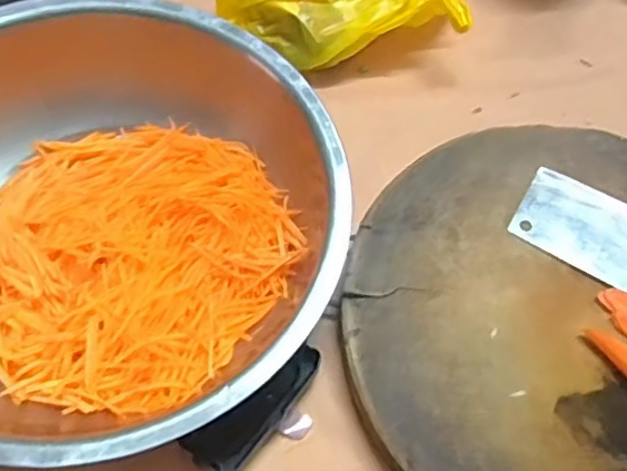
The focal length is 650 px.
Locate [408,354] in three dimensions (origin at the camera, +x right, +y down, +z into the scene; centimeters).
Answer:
(7.4, 9.0, 49.4)

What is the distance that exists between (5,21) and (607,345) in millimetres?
519

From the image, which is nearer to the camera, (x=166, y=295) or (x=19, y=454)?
(x=19, y=454)

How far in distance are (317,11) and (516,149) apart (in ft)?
0.771

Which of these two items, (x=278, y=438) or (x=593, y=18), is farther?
(x=593, y=18)

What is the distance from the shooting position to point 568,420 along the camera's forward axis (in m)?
0.460

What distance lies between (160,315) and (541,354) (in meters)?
0.293

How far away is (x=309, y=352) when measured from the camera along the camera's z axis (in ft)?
1.684

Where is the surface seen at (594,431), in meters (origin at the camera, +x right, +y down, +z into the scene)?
(0.205, 0.142, 0.457)

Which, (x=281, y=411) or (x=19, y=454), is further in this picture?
(x=281, y=411)

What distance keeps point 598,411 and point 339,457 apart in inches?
7.72

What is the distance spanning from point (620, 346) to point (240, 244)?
1.004ft

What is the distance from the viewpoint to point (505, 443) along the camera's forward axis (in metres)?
0.457

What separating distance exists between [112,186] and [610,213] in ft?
1.367

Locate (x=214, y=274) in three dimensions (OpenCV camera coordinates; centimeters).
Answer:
(-7.7, 3.0, 53.7)

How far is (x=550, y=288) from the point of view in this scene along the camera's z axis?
0.510 meters

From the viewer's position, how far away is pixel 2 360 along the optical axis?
1.665ft

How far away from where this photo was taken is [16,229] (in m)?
0.526

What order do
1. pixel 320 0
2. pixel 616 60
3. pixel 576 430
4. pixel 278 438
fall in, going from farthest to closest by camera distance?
pixel 616 60, pixel 320 0, pixel 278 438, pixel 576 430

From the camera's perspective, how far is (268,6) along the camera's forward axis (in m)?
0.638

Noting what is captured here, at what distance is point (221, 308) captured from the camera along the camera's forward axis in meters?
0.530

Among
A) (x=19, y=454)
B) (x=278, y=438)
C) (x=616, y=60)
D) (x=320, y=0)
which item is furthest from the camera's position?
(x=616, y=60)

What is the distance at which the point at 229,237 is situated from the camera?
1.778ft
